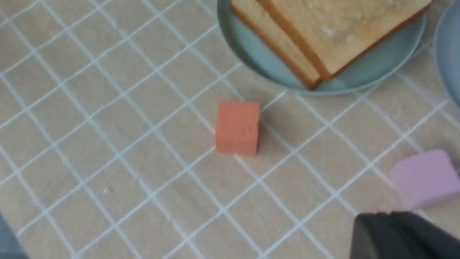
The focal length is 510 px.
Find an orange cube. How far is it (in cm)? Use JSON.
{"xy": [238, 112], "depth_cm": 42.2}
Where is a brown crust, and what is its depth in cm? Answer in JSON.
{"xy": [309, 83], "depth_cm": 44.7}
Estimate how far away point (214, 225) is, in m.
0.423
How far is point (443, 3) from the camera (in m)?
0.482
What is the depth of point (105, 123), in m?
0.468
